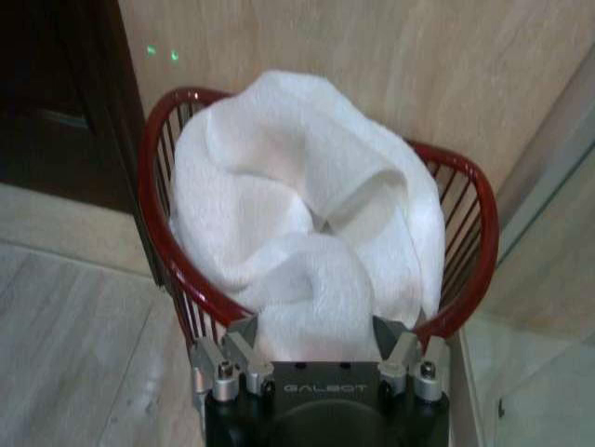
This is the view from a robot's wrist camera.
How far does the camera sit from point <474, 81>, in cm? Close to 33.7 cm.
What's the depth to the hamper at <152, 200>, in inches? Maybe 11.9 in.
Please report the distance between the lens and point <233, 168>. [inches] It's about 13.2 in away.
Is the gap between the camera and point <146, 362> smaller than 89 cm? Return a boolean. True
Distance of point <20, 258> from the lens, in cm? Estimated at 66.8 cm.
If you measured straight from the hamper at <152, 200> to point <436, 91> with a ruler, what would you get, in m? That's roughly 0.325 m.
